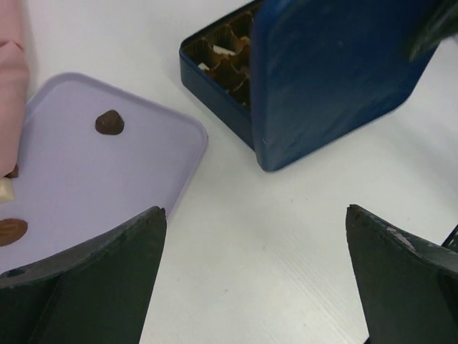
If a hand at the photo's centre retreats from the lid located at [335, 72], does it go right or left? left
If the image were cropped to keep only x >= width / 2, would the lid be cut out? no
